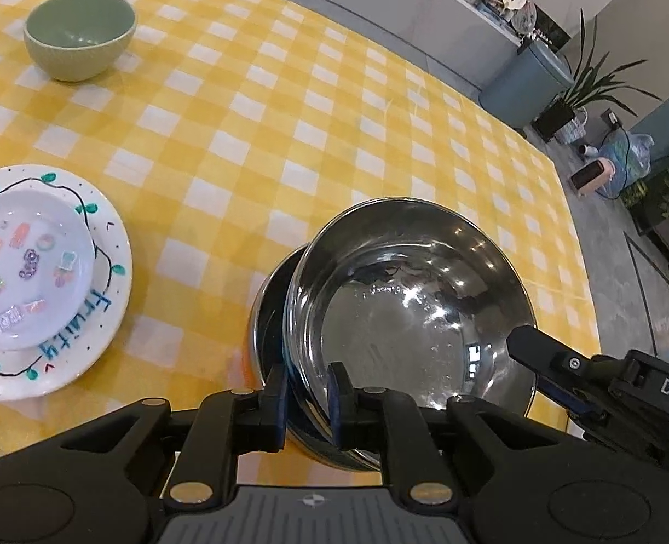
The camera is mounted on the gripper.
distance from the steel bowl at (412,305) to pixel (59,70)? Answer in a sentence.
The straight-line distance between the steel bowl at (412,305) and pixel (59,70) is 0.295 metres.

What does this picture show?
A black robotic gripper is at the rim of a shiny metal bowl on a table, with other dishes nearby.

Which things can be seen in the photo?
Metal bowls, a small green bowl, plates, a checked tablecloth, a plant, a bin and a black gripper.

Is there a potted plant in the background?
Yes, there is.

